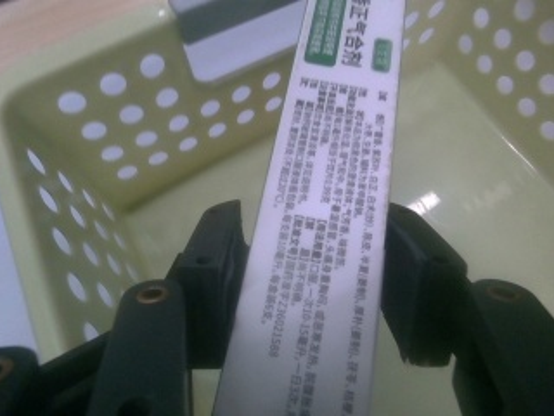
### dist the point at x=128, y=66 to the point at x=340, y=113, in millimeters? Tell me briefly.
The distance of the point at x=128, y=66 from the point at x=340, y=113 is about 85 millimeters.

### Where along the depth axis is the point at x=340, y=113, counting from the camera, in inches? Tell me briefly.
In camera coordinates, the point at x=340, y=113 has a depth of 3 inches.

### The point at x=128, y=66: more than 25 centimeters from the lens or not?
No.

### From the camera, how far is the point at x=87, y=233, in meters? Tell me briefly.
The point at x=87, y=233 lies at roughly 0.13 meters from the camera.

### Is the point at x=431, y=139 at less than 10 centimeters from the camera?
No.

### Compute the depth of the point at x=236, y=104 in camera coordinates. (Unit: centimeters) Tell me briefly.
The z-distance from the camera to the point at x=236, y=104 is 17 centimeters.

